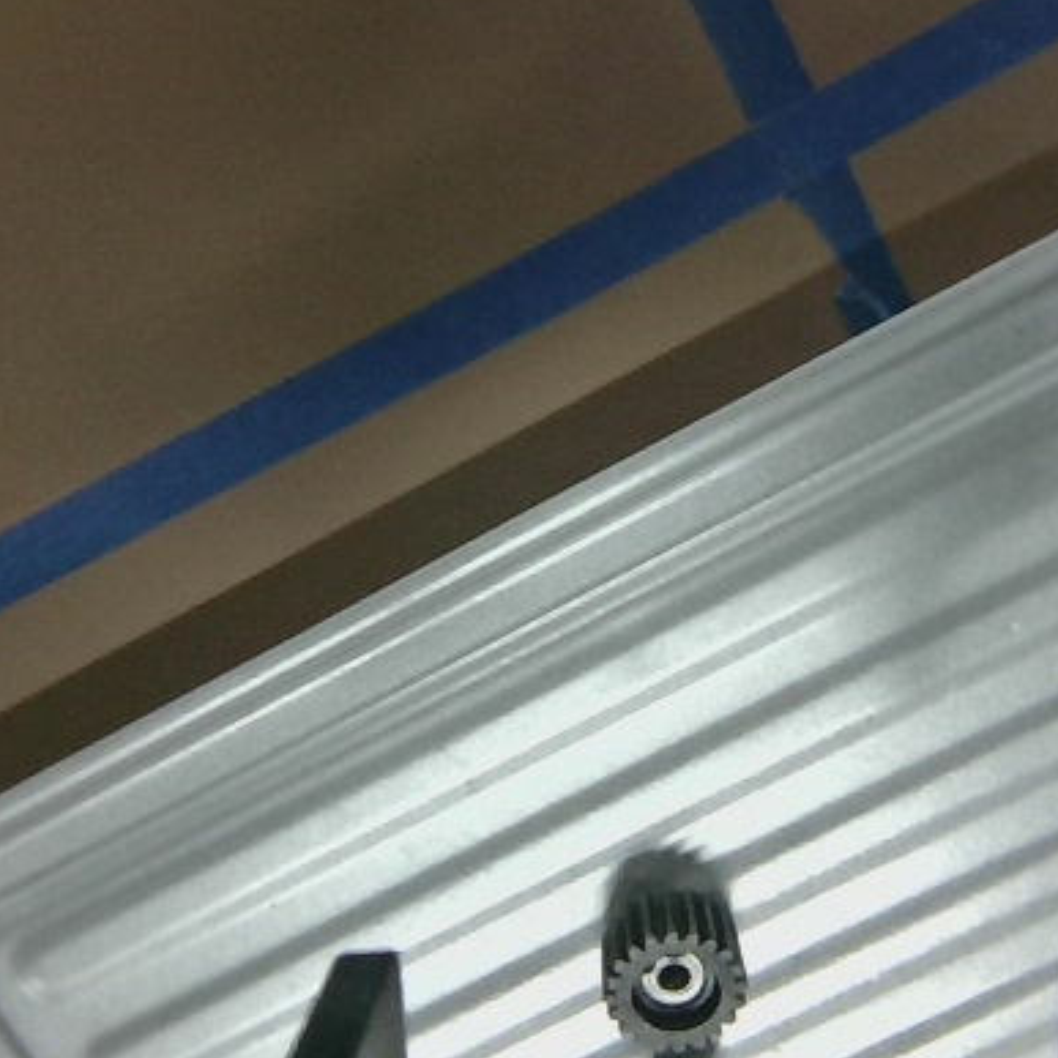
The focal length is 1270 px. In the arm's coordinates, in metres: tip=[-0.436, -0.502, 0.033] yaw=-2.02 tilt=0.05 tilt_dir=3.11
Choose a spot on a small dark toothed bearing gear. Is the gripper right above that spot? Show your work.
Small dark toothed bearing gear: pixel (673, 966)
Where the gripper would land: (705, 869)
Error right in the image ≈ -0.006 m
Error up in the image ≈ -0.014 m
Image right, in the arm's axes = (cos(yaw), sin(yaw)) = (cos(-2.02), sin(-2.02)) = (-0.434, -0.901)
Image up, in the arm's axes = (-sin(yaw), cos(yaw)) = (0.901, -0.434)
Move = error right · image right + error up · image up = -0.006 · (-0.434, -0.901) + (-0.014) · (0.901, -0.434) = (-0.010, 0.011) m
Goal = tip + move = (-0.436, -0.502) + (-0.010, 0.011) = (-0.446, -0.491) m
Distance to move = √((-0.010)² + 0.011²) = 0.015 m
Lined up (within 0.02 m)? 0.015 < 0.02, so yes
